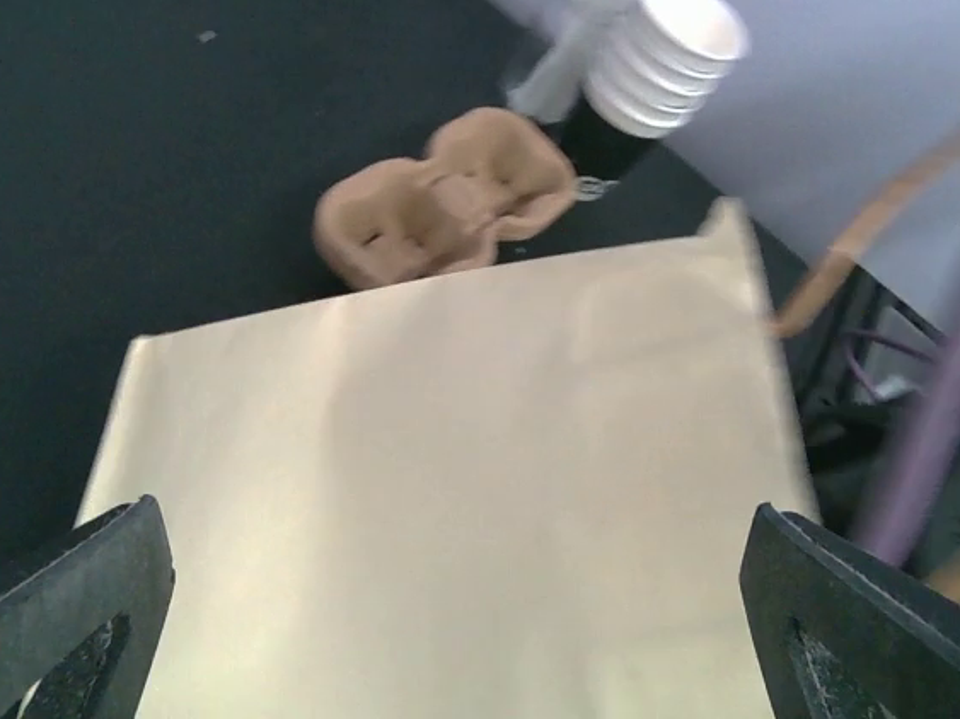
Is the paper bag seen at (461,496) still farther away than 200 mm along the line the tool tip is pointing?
no

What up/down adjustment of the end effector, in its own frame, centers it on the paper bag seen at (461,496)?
down by 64 mm

